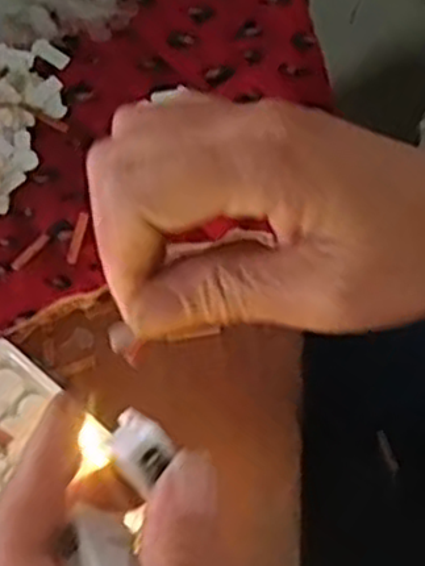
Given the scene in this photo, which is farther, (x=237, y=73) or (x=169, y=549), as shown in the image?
(x=237, y=73)

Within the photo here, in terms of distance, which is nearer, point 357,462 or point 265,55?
point 265,55

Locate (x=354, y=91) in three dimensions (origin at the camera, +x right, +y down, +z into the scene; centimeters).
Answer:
(9.5, -12.6, 58.3)

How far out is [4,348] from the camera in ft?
1.147

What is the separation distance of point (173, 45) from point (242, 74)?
3.6cm

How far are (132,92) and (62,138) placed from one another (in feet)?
0.122

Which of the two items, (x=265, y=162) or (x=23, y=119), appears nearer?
(x=265, y=162)

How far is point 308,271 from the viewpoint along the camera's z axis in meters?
0.256

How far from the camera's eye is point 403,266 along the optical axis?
0.255 meters

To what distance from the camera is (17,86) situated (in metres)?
0.396

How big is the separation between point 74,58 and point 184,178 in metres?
0.178

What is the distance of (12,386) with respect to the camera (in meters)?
0.346

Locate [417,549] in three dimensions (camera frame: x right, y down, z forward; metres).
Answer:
(0.108, 0.140, 0.434)

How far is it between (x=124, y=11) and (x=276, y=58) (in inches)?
2.90

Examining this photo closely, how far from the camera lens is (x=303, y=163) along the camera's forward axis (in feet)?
0.806

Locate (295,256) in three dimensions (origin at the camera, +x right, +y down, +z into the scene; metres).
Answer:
(0.025, -0.008, 0.259)

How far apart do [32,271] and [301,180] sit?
0.512ft

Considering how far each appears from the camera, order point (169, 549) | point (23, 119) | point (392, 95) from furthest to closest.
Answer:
point (392, 95) > point (23, 119) > point (169, 549)

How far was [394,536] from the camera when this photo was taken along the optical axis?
1.435 ft

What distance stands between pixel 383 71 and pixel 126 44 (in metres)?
0.231

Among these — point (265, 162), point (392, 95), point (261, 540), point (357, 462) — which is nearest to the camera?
point (265, 162)

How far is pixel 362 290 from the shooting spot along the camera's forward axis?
0.254 metres

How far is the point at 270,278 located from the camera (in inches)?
10.16
